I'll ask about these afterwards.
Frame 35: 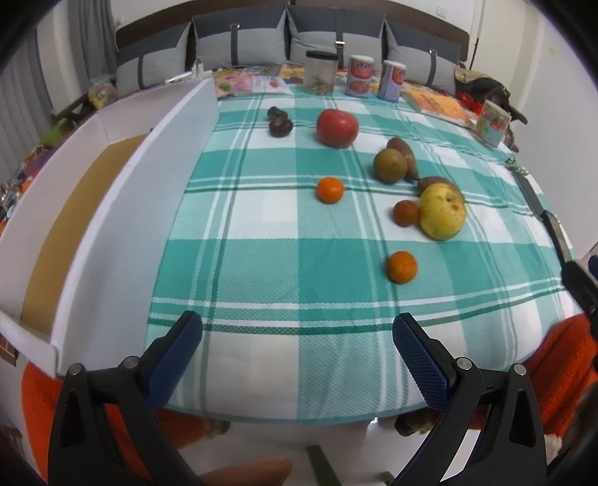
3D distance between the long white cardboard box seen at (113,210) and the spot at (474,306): 14.0in
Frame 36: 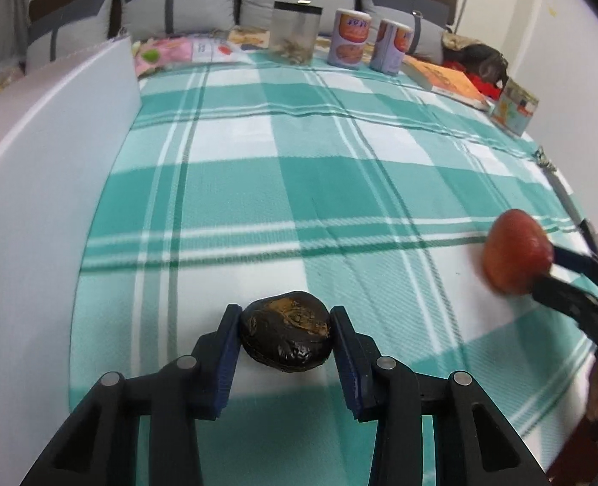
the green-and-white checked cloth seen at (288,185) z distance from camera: 7.7in
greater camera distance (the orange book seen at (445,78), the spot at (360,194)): The orange book seen at (445,78)
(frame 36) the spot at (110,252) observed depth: 5.6in
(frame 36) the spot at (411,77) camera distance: 18.1in
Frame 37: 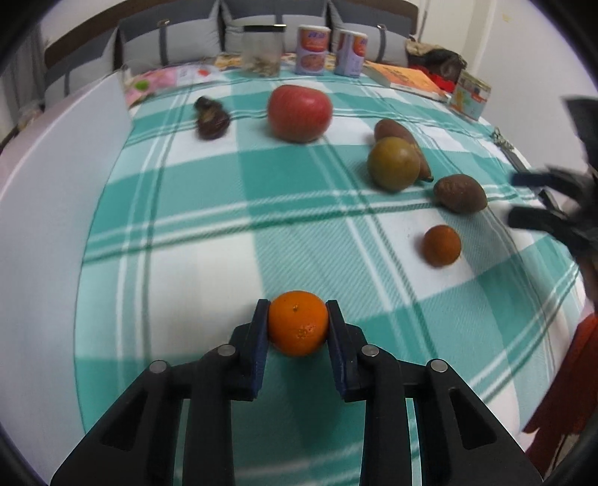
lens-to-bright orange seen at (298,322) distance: 3.6in
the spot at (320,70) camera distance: 14.8in
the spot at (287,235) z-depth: 6.2in
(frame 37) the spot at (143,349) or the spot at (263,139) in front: The spot at (143,349)
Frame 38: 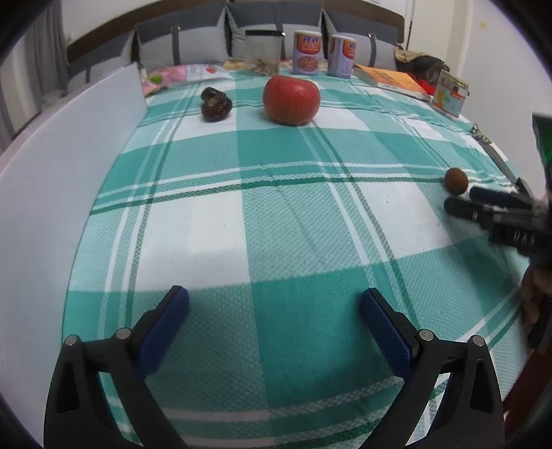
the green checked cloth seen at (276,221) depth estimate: 5.7in
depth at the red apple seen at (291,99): 7.9in
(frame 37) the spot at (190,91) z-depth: 12.6in
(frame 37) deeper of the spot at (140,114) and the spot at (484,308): The spot at (140,114)
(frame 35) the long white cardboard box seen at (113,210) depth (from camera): 5.3in
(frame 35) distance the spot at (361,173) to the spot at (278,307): 8.6in
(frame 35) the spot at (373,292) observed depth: 8.1in
